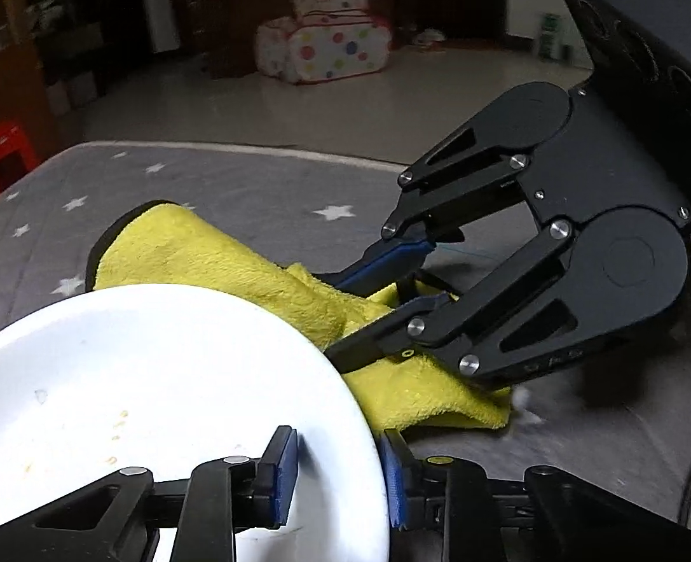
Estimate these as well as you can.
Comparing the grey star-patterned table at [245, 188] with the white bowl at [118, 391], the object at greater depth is the grey star-patterned table.
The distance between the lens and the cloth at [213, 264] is 20.1 cm.
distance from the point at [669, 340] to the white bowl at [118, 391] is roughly 28.0 cm
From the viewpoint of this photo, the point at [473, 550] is 6.5 cm away.
